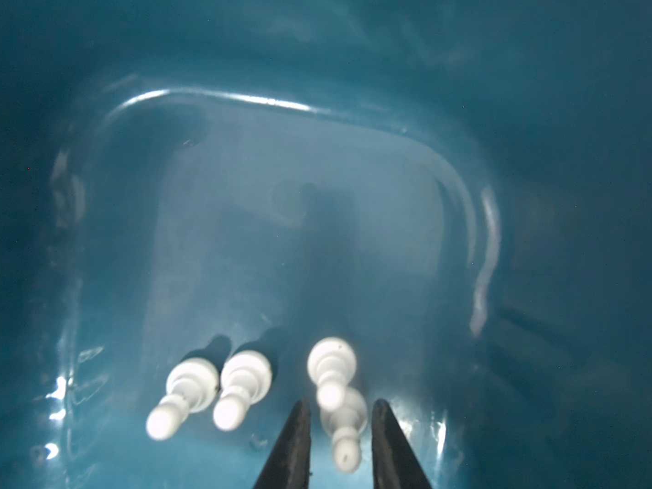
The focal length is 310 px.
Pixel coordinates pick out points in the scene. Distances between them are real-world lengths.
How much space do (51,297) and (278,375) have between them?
0.07m

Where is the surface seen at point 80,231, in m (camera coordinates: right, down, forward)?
(-0.076, -0.004, 0.100)

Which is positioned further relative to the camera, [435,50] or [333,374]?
[333,374]

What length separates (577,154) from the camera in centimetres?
6.4

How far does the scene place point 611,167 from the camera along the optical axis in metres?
0.06

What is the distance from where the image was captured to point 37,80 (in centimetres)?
8.2

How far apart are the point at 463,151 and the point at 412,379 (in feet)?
0.24

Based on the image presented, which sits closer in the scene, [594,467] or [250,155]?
[594,467]

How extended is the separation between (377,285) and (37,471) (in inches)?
4.88

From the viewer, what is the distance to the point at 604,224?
0.203ft

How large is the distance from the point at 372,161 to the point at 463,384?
0.250ft

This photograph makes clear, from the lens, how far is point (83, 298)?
10.2 centimetres

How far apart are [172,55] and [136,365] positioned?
90 millimetres

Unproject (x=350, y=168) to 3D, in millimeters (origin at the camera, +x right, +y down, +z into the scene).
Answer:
(8, -23, 97)

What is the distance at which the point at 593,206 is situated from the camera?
0.06 meters

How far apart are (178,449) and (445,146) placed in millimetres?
129

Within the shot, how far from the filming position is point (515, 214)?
8.9cm

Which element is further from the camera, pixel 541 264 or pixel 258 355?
pixel 258 355

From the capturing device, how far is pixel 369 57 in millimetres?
74

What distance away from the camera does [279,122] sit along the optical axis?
9.6 centimetres

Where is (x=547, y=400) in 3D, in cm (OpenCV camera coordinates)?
(5.7, 3.7, 7.5)
